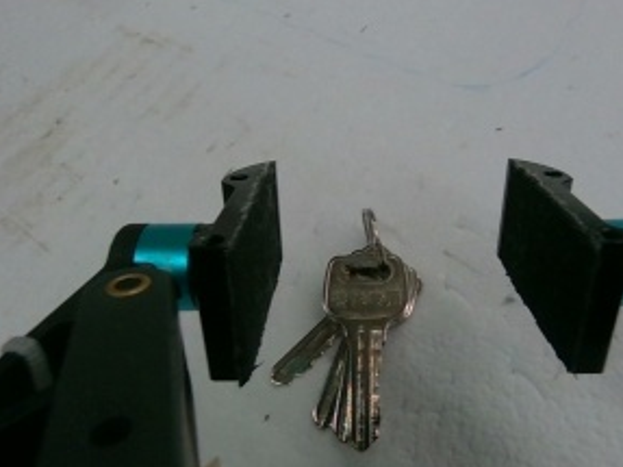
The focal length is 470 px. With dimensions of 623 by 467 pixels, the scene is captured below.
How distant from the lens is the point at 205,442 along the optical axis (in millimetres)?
131

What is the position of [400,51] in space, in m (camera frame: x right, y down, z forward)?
(0.037, -0.075, 0.190)

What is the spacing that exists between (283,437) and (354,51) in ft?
0.491

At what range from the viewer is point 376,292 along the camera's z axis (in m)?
0.136

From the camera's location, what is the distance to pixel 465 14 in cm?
19.4

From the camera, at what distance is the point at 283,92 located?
191 mm

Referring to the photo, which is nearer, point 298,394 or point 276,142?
point 298,394

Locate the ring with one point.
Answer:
[372, 229]

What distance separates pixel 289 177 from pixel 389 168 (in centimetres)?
3.6

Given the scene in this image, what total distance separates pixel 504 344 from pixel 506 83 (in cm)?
10.0

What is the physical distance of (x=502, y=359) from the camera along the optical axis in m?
0.126

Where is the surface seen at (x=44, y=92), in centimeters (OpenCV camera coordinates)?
(-11.8, -6.3, 21.8)

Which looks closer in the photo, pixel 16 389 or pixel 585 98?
pixel 16 389

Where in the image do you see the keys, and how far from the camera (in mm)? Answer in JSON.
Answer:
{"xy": [354, 326], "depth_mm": 133}

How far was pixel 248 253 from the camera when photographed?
0.086 metres

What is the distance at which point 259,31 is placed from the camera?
213mm

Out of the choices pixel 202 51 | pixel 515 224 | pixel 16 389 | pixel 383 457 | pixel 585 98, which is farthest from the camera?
pixel 202 51

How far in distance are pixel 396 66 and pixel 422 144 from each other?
4.2 cm

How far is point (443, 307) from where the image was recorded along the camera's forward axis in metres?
0.136
